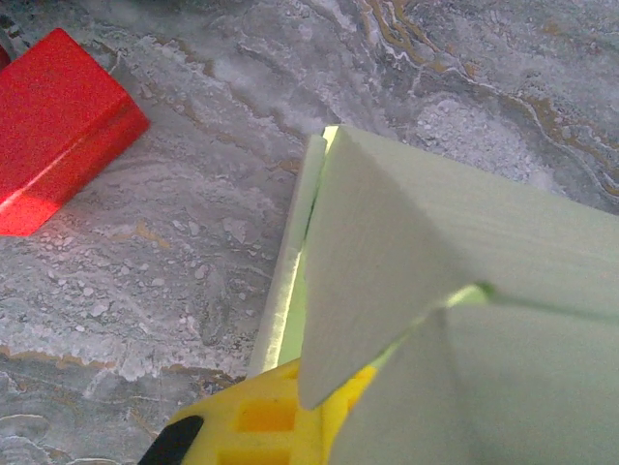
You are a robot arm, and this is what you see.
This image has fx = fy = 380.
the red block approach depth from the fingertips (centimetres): 4
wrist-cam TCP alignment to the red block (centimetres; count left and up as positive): [8, 5]
